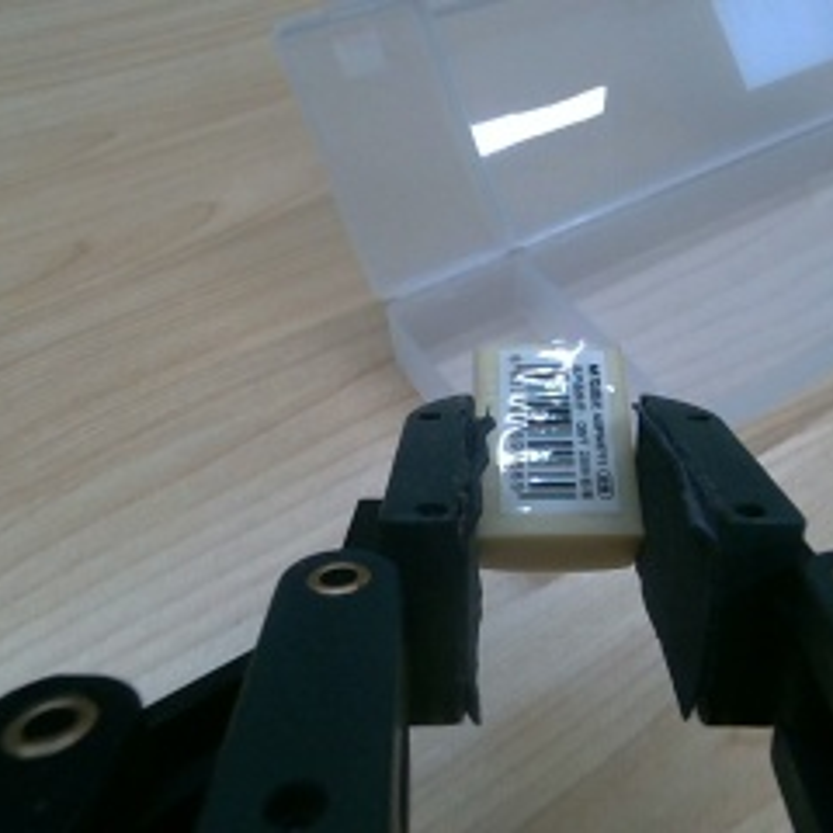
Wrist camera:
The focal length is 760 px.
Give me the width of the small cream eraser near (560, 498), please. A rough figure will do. 0.02 metres
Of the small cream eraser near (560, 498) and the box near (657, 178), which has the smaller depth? the small cream eraser
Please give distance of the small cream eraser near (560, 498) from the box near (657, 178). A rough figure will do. 0.17 metres
